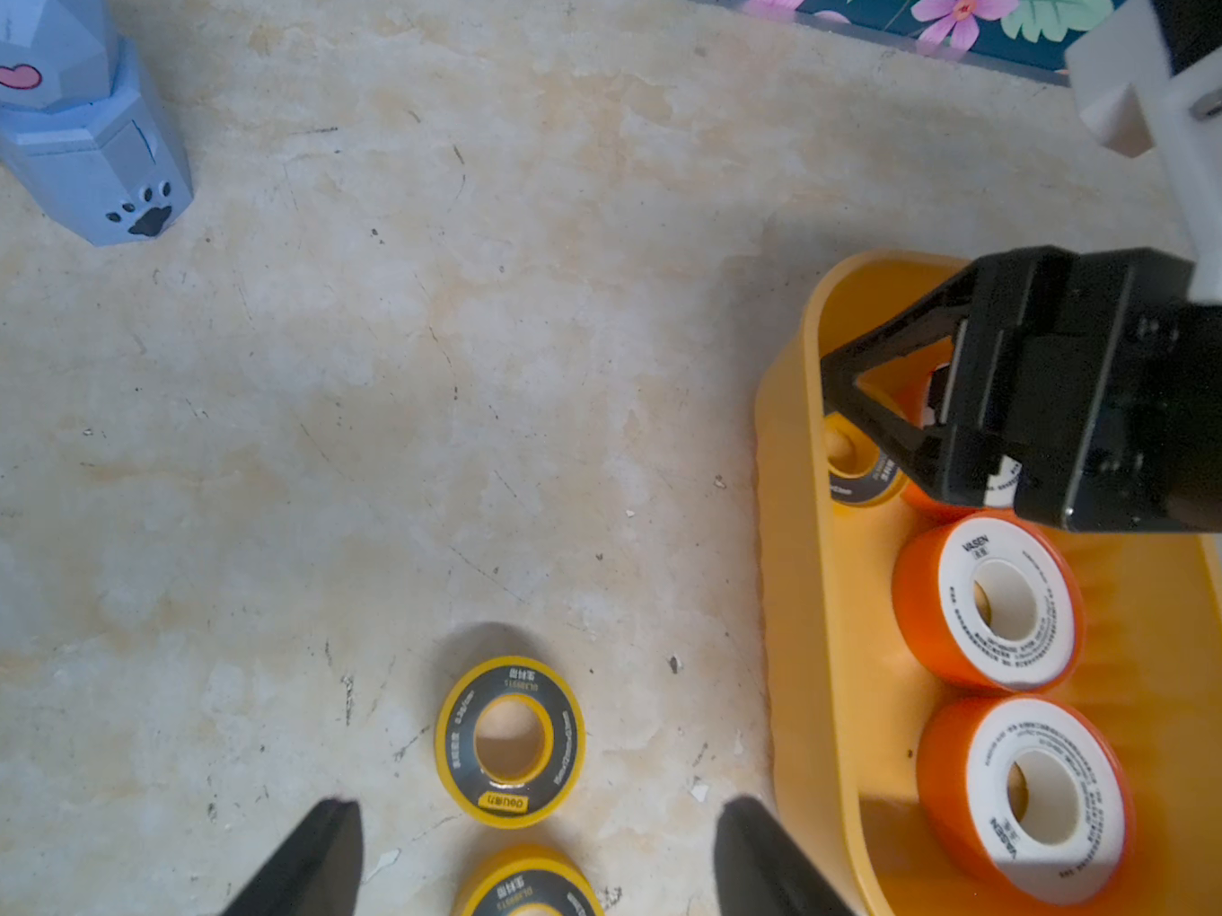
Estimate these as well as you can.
Q1. narrower than 20 mm, the black-and-yellow sealing tape spool at (519, 799)? True or false?
A1. false

Q2. The black-and-yellow sealing tape spool at (519, 799) is how far from the camera in millimetres? Leave out the unit.
A2. 211

